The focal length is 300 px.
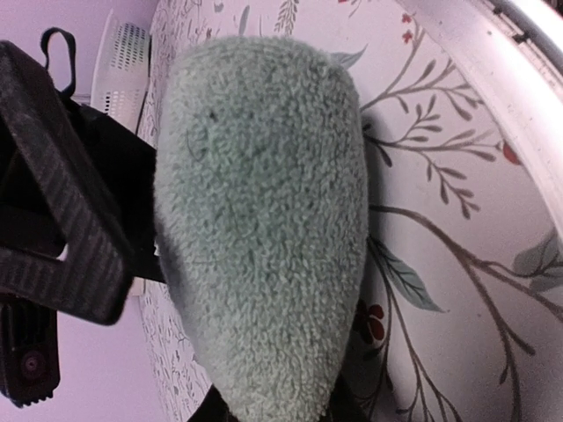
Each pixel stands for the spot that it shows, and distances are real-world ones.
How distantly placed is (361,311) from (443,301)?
0.105 feet

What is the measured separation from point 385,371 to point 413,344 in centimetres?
1.6

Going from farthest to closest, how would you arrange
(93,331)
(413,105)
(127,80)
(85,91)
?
(85,91), (93,331), (127,80), (413,105)

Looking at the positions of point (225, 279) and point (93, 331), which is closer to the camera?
point (225, 279)

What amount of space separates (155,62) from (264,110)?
0.521 m

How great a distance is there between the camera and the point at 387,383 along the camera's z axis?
83 mm

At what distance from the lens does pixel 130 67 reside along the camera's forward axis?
18.36 inches

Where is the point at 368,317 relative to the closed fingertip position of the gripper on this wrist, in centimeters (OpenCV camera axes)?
(2.9, -1.5, -0.2)

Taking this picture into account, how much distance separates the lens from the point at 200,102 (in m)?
0.055

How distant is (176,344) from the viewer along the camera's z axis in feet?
1.060

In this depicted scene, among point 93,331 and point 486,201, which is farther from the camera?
point 93,331

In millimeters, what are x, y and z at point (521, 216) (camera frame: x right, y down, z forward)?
(55, 2, 53)

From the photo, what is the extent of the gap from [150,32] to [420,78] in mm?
727

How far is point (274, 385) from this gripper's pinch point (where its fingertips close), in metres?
0.044

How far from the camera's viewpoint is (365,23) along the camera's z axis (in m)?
0.089

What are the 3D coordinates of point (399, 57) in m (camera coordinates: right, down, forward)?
(0.037, -0.046, 0.080)

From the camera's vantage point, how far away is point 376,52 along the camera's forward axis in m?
0.087

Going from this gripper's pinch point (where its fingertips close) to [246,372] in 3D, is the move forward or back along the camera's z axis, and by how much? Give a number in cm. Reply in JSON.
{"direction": "back", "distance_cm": 4.0}

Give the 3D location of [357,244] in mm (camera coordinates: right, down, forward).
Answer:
(17, 8, 65)

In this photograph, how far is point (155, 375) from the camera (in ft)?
1.734

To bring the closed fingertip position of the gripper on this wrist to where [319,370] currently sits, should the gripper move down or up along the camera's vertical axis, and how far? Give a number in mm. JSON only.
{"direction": "up", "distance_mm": 18}

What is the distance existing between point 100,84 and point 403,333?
21.33 inches

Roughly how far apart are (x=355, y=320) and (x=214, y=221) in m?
0.068

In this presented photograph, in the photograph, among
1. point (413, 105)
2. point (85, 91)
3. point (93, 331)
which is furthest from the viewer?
point (85, 91)

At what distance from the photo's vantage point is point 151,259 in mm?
138

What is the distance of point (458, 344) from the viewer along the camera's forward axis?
2.54 inches
